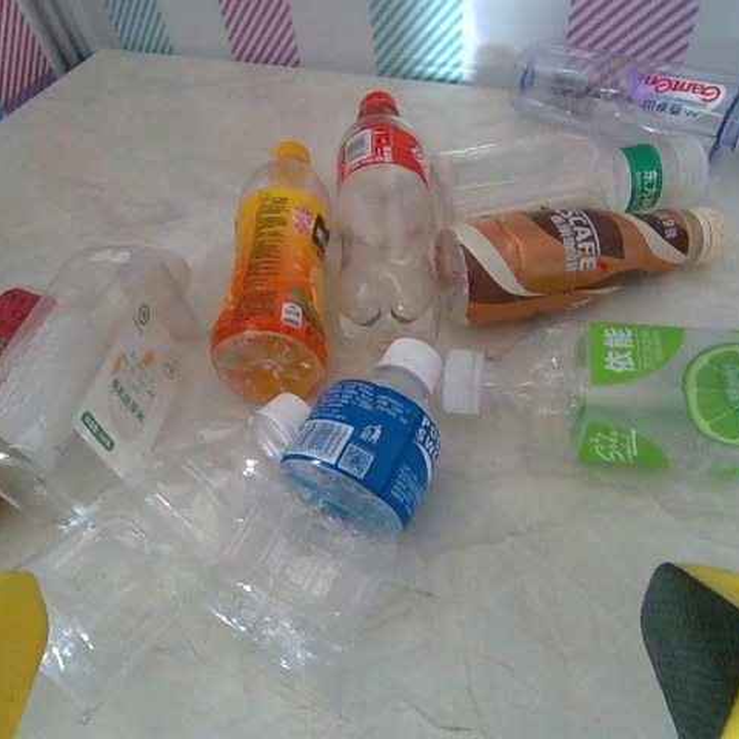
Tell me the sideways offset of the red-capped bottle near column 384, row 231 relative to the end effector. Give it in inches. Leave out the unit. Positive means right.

+1.0

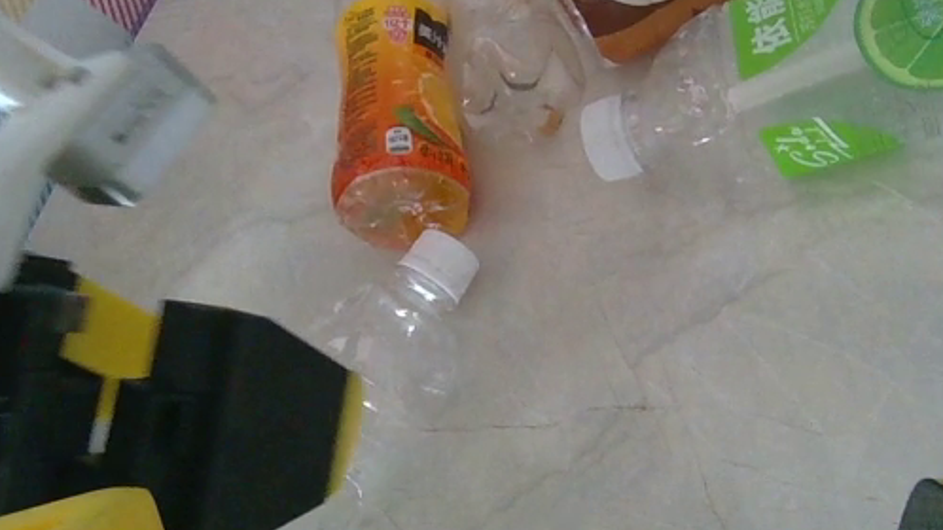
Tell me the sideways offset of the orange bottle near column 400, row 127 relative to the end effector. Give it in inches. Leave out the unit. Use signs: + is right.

-2.2

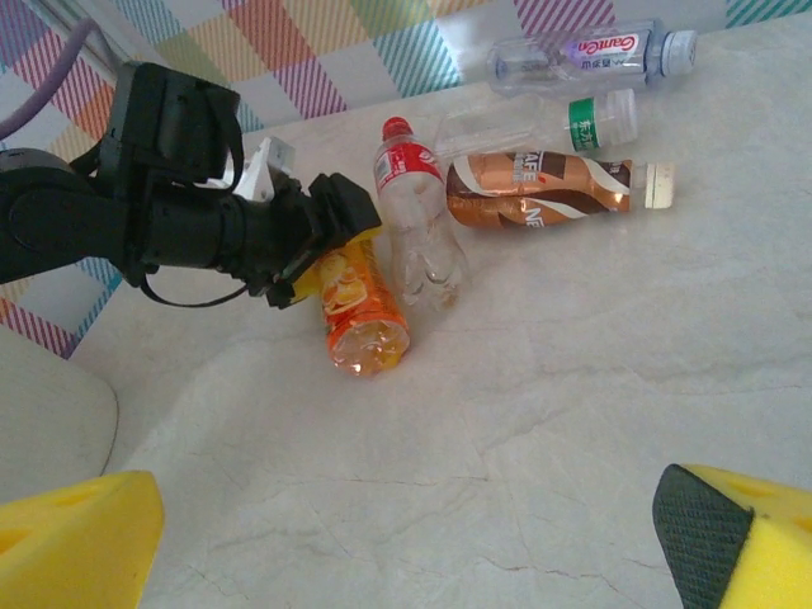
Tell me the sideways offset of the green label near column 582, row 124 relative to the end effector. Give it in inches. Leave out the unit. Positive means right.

+5.5

